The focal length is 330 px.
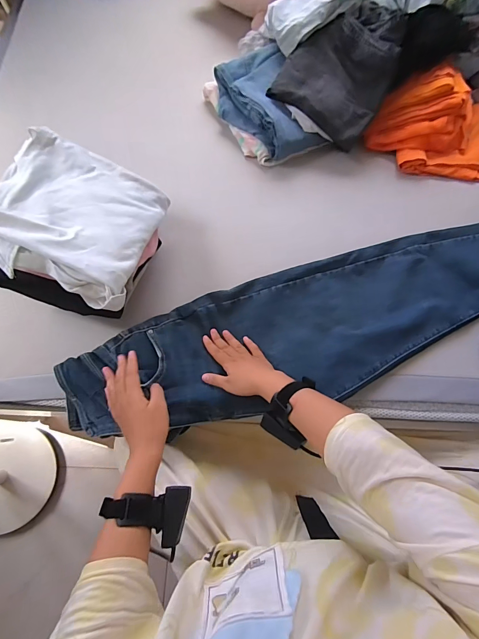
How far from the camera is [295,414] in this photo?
0.430m

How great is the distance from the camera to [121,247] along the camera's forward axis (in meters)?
0.531

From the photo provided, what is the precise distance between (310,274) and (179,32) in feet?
2.677

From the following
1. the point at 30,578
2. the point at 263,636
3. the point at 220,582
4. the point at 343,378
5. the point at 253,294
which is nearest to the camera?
the point at 263,636

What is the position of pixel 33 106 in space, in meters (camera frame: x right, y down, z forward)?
(-0.498, -0.510, 0.888)

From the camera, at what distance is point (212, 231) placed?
27.77 inches

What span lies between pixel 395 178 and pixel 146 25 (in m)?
0.810

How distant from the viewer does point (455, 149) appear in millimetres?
777

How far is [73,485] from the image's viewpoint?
1018 mm

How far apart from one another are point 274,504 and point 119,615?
259 millimetres

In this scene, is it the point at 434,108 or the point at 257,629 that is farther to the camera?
the point at 434,108

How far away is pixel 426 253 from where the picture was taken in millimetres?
677

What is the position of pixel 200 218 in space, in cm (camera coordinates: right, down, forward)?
(-7.4, -19.7, 69.6)

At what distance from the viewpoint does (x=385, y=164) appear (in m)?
0.776

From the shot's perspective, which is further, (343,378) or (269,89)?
(269,89)

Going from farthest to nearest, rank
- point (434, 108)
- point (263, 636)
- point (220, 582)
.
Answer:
1. point (434, 108)
2. point (220, 582)
3. point (263, 636)

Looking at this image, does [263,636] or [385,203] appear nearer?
[263,636]

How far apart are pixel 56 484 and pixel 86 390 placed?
65.3cm

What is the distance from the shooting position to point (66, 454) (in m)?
1.032

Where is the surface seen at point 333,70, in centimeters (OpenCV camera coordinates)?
(20.2, -51.9, 74.5)

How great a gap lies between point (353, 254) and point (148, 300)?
1.378 feet

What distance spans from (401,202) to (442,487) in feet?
2.150

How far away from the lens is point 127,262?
1.738 feet
